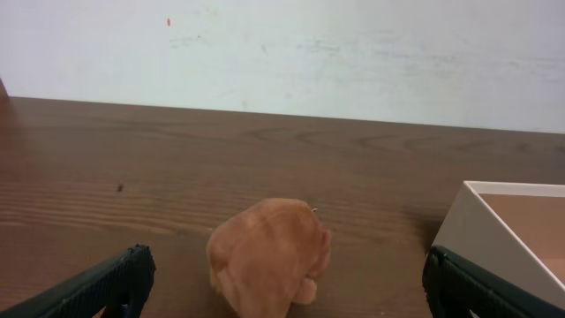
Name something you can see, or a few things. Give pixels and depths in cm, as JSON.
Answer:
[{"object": "container wall", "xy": [466, 231], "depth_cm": 25.3}, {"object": "pale wall", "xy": [282, 53], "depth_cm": 53.5}]

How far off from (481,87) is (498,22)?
11.9cm

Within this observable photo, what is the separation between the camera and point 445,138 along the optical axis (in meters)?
0.568

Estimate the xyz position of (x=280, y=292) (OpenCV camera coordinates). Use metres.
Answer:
(-0.003, 0.098, 0.211)

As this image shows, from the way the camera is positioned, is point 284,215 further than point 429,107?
No

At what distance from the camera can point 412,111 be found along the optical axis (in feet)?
1.950

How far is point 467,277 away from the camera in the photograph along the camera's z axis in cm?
7.0

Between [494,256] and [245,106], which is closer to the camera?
[494,256]

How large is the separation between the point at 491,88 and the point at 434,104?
111 mm

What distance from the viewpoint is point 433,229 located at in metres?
0.350

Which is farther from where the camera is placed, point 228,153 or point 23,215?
point 228,153

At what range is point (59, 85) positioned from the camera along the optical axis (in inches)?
23.00

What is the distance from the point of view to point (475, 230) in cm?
24.3

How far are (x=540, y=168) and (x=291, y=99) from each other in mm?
464

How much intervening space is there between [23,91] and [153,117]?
0.973ft

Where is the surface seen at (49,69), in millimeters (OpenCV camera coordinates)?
(-469, -180, 568)

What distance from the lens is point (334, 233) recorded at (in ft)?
1.090

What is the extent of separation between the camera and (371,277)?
0.285 meters
